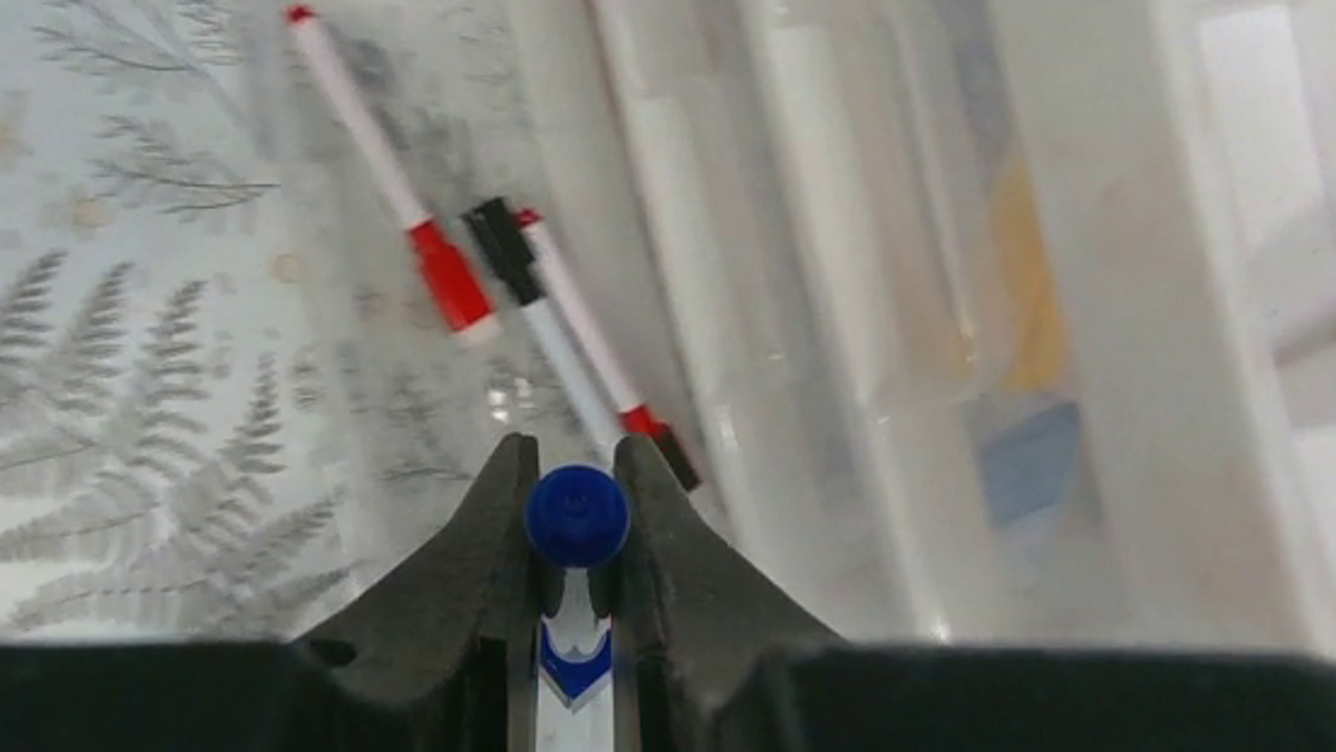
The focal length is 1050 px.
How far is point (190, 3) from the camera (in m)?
0.30
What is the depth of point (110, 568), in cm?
29.2
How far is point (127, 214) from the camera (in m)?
0.30
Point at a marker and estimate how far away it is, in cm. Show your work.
Location: (440, 260)
Endpoints: (300, 6), (483, 340)
Size in the image = √((483 - 300)² + (340 - 6)²) = 381 px
Actual size ≈ 11.0 cm
Distance = focal length × actual size / size in the image = 1050 × 11.0 / 381 = 30.3 cm
